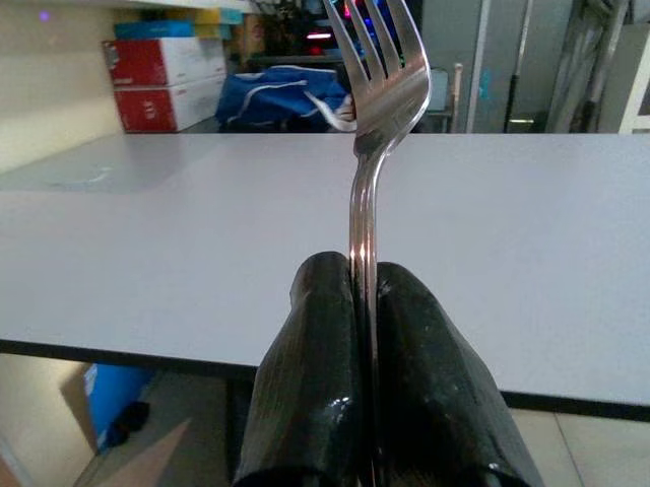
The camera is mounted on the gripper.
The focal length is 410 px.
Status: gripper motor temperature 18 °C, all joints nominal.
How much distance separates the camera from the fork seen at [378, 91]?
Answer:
Approx. 114 millimetres.
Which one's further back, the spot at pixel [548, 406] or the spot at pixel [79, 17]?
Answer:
The spot at pixel [79, 17].
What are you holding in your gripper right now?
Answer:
A metal fork.
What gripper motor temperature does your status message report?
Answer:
The gripper motor temperature is 18 °C.
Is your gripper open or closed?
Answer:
Closed on an object.
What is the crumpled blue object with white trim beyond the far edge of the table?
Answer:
It looks like a blue fabric bag.
